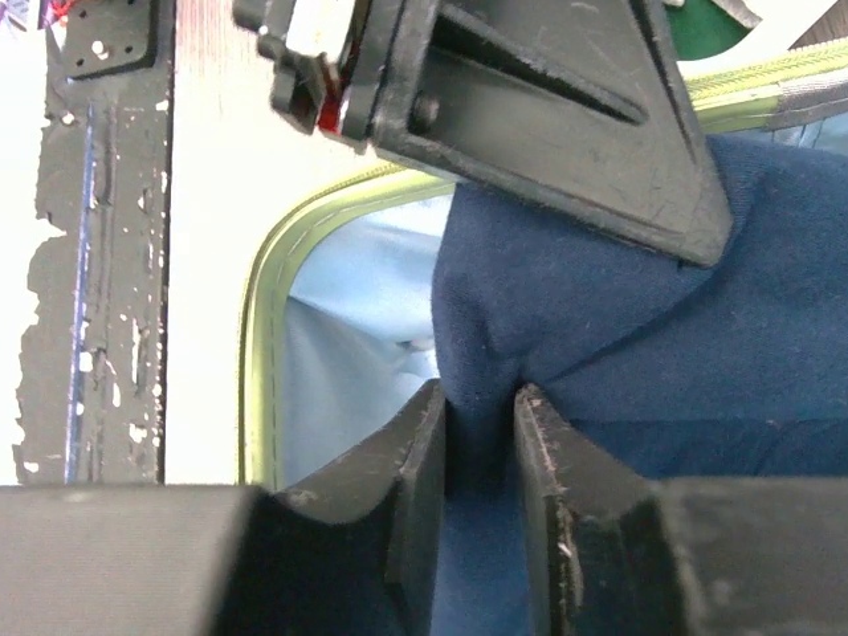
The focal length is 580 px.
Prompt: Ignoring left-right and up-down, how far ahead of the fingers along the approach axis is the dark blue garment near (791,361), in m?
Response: approximately 0.011 metres

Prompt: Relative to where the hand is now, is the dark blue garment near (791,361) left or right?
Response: right

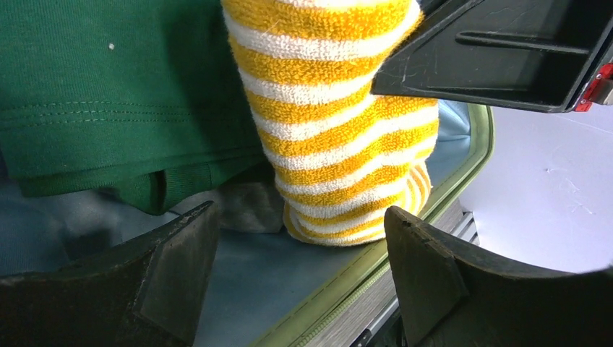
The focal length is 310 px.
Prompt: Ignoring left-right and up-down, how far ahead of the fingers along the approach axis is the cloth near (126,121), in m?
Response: approximately 0.009 metres

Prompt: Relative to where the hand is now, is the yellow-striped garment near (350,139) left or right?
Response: right

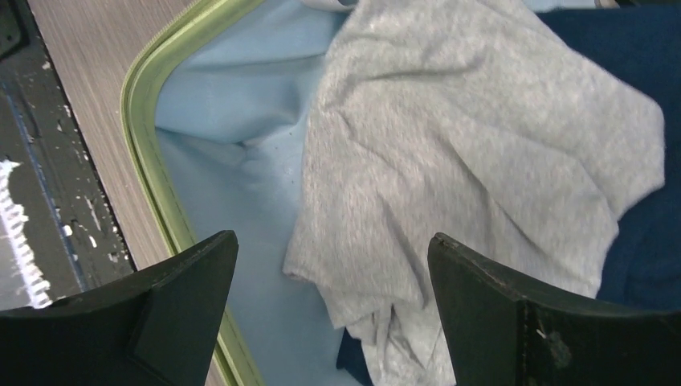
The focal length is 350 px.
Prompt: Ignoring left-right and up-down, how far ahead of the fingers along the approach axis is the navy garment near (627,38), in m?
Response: approximately 0.126 metres

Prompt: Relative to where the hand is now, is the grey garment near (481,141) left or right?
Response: right

